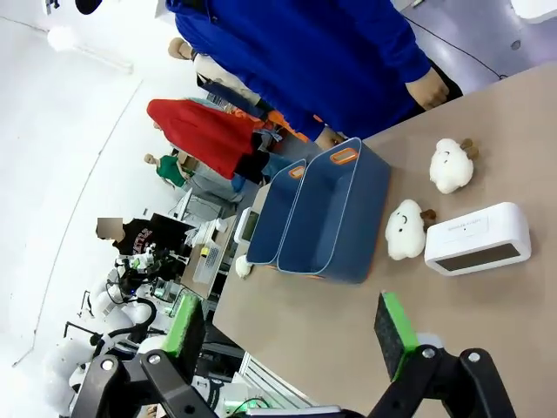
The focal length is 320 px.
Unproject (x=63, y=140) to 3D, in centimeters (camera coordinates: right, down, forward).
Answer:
(-279.4, -104.2, 351.0)

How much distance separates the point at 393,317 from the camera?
4.46 inches

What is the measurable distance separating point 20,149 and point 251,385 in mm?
4172

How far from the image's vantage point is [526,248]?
0.28m

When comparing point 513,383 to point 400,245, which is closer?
point 513,383

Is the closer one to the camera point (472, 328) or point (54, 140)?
point (472, 328)

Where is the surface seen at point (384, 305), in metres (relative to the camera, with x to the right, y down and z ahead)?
(0.047, 0.036, 0.125)

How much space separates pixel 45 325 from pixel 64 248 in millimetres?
969

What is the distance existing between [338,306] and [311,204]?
0.24 m

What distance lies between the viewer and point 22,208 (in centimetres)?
304.1

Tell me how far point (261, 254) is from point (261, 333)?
217 millimetres

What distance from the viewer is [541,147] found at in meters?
0.31

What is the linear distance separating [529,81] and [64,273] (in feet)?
13.60

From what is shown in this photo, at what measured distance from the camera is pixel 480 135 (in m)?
0.43

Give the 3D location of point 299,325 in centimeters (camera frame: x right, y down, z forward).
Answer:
(6.0, 24.3, 69.9)

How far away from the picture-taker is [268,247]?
85.2 centimetres

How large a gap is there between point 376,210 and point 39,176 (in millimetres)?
4178

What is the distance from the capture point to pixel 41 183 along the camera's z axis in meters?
3.24

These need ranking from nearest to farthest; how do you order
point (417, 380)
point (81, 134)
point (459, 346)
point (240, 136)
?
point (417, 380) → point (459, 346) → point (240, 136) → point (81, 134)

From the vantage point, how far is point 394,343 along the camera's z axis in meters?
0.11

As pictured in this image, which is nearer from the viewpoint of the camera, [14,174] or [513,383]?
[513,383]

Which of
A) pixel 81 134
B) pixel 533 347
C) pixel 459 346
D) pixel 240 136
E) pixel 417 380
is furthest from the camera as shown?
pixel 81 134

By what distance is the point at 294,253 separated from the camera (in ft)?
2.25
